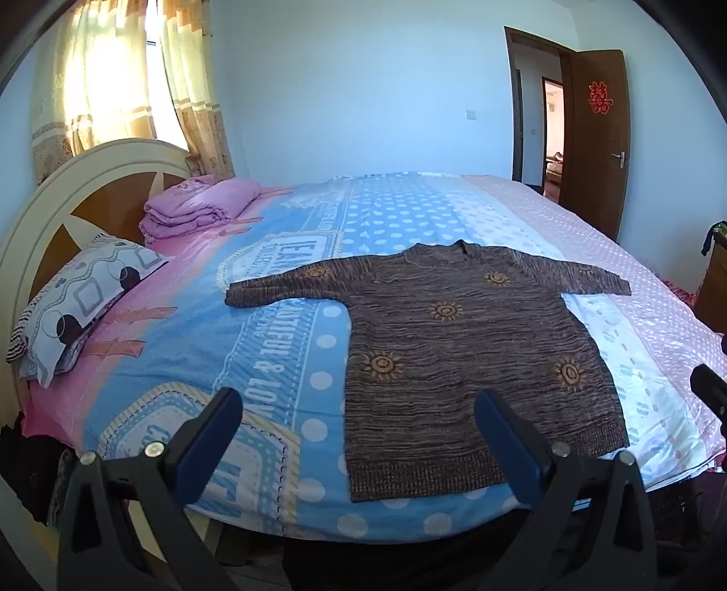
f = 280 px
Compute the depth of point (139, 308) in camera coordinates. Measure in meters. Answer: Looks like 0.534m.
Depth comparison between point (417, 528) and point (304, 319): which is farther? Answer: Looks like point (304, 319).
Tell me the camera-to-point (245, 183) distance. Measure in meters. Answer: Roughly 1.260m.
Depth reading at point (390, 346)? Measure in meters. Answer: I'd estimate 0.390m.
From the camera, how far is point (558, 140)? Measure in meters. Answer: It's roughly 2.958m from the lens.
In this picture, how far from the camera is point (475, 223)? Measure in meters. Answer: Roughly 0.747m.
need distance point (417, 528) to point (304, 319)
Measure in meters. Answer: approx 0.352m
